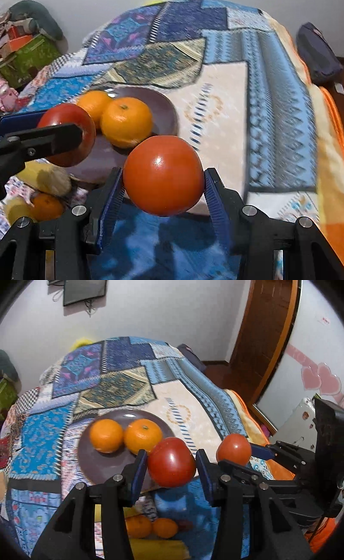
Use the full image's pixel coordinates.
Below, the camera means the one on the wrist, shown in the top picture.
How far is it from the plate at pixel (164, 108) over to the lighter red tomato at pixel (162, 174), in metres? Approx. 0.205 metres
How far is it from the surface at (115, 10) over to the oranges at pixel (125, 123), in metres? Approx. 1.419 metres
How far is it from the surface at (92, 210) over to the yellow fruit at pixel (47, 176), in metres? Approx. 0.150 metres
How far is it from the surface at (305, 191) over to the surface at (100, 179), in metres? Approx. 0.227 metres
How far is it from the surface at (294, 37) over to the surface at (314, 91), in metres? Approx. 1.450 metres
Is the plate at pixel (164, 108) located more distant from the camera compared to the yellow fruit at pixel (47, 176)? Yes
